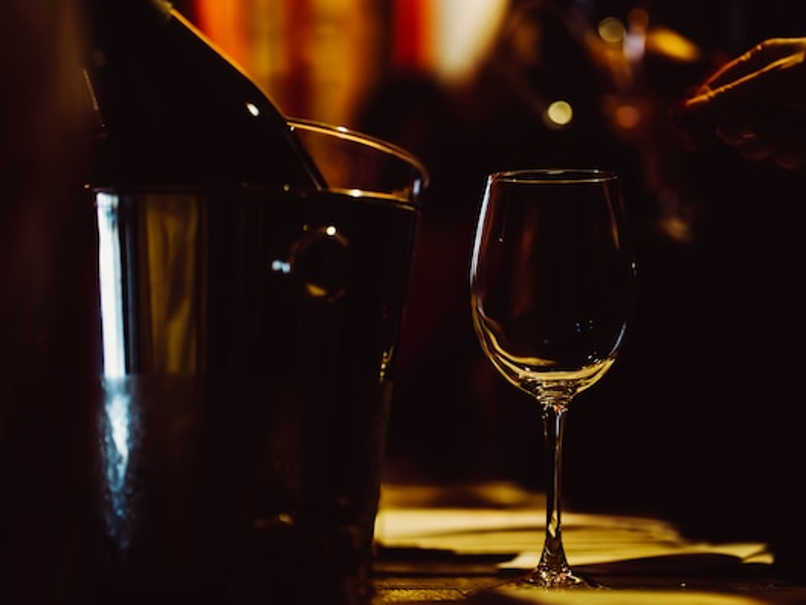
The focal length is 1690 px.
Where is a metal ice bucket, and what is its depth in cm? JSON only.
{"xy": [249, 384], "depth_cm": 75.8}
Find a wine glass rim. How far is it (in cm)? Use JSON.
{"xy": [553, 174], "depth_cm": 89.3}
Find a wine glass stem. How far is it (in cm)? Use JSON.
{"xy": [553, 488], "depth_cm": 86.9}
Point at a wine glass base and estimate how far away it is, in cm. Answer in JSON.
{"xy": [554, 581], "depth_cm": 84.4}
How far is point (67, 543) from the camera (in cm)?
71.1
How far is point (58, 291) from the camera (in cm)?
70.9
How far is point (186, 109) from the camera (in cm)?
83.8
